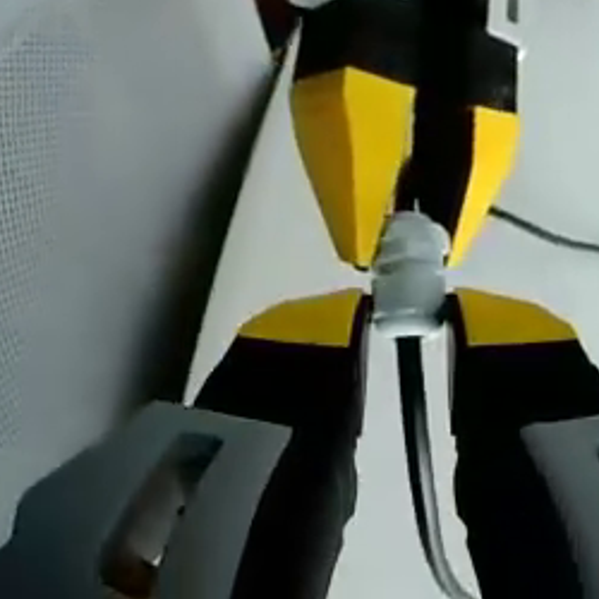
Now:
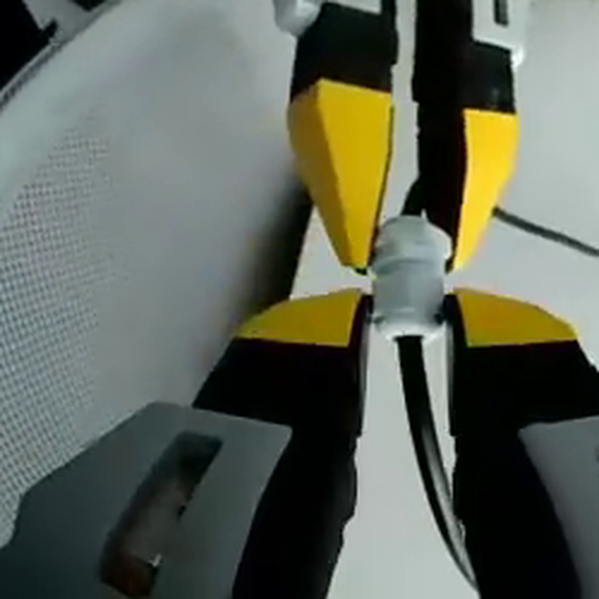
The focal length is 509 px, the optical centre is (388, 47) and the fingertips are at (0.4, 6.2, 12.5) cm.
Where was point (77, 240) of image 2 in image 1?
[8, 176]
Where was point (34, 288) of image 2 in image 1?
out of view
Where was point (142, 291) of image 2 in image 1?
[74, 237]
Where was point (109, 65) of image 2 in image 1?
out of view
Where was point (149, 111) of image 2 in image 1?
[92, 46]
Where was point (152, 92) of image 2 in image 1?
[96, 25]
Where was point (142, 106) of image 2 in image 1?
[85, 40]
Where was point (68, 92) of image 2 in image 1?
[9, 18]
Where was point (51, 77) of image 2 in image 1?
out of view
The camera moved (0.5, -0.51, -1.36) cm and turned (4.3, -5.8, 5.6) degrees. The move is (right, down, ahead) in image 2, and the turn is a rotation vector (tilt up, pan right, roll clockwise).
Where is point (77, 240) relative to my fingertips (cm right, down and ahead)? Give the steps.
Match in image 1: (8, 176)
Lens distortion: too large to triangulate
Estimated depth ≈ 20.6 cm
Right of the camera ≈ -15.5 cm
Down from the camera ≈ 9.7 cm
From the fingertips = (right, down, depth) - fingertips = (-15.5, 9.7, 20.6) - (0.4, 6.2, 12.5) = (-15.9, 3.5, 8.1) cm
Would the fingertips close on that exact spot? no
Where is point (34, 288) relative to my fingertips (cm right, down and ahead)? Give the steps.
Match in image 1: out of view, so can't triangulate
Estimated depth ≈ 17.2 cm
Right of the camera ≈ -16.3 cm
Down from the camera ≈ 11.1 cm
From the fingertips = (right, down, depth) - fingertips = (-16.3, 11.1, 17.2) - (0.4, 6.2, 12.5) = (-16.7, 4.9, 4.7) cm
Would the fingertips close on that exact spot? no
